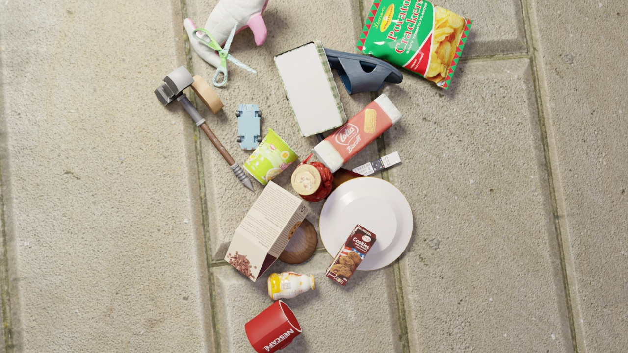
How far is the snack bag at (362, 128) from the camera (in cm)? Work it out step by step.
Edge pixels: (321, 162), (393, 103)
Real size ≈ 22.4 cm
Apparent size = √((393 - 321)² + (162 - 103)²) = 93 px
Focal length ≈ 450 px
Depth = focal length · real size / apparent size = 450 · 22.4 / 93 = 108.4 cm
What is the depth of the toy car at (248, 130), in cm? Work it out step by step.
Edge pixels: (248, 104), (248, 150)
Real size ≈ 10.9 cm
Apparent size = 150 - 104 = 46 px
Depth = focal length · real size / apparent size = 450 · 10.9 / 46 = 106.6 cm
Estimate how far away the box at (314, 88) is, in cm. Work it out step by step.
Edge pixels: (296, 47), (325, 131)
Real size ≈ 20.7 cm
Apparent size = √((325 - 296)² + (131 - 47)²) = 89 px
Depth = focal length · real size / apparent size = 450 · 20.7 / 89 = 104.7 cm
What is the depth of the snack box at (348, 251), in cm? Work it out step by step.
Edge pixels: (367, 230), (333, 280)
Real size ≈ 14.3 cm
Apparent size = √((367 - 333)² + (280 - 230)²) = 60 px
Depth = focal length · real size / apparent size = 450 · 14.3 / 60 = 107.2 cm
